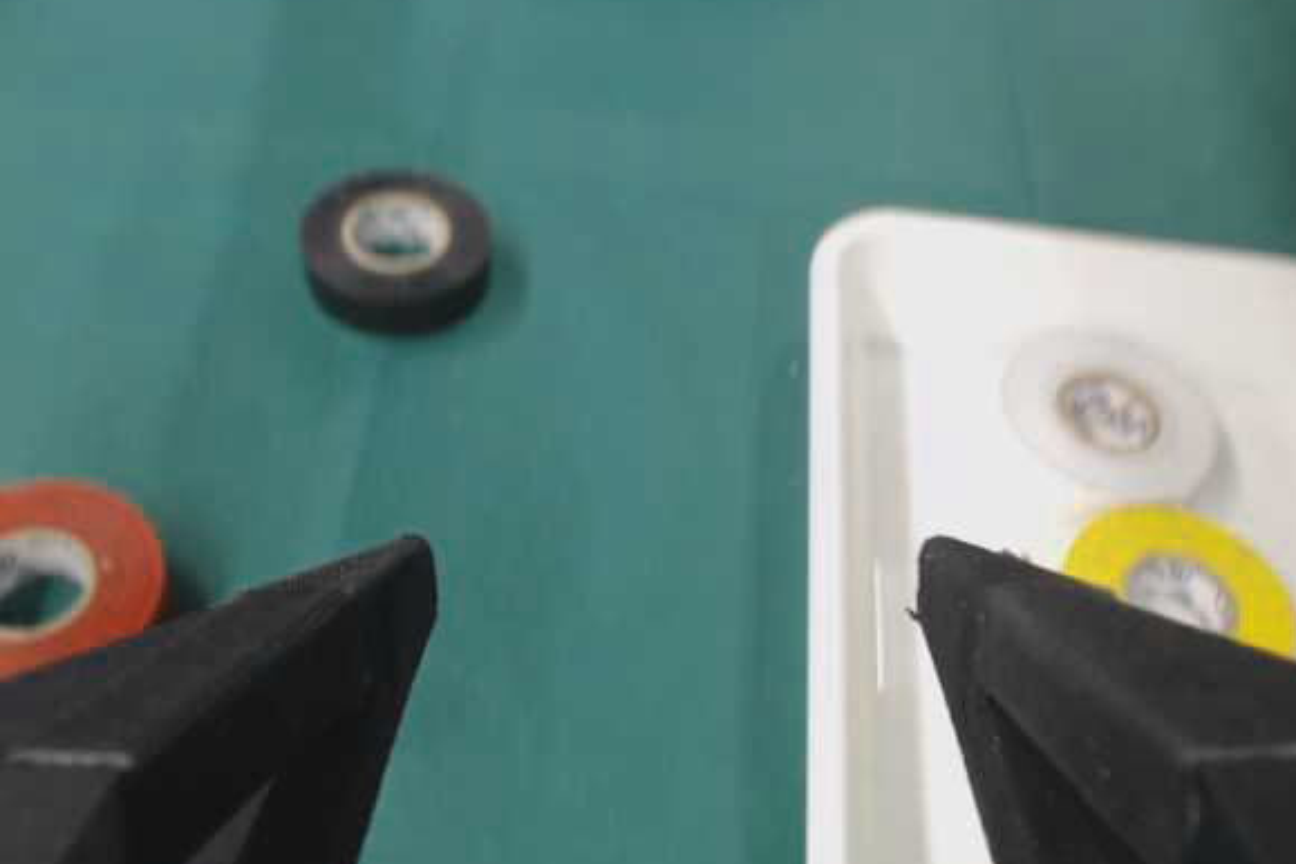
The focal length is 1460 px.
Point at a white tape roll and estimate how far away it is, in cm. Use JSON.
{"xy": [1097, 404], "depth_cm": 52.1}
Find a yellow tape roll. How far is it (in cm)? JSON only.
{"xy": [1167, 560], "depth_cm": 45.8}
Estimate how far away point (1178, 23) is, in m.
0.68
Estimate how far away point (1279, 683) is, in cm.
10.1
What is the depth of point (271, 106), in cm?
56.6
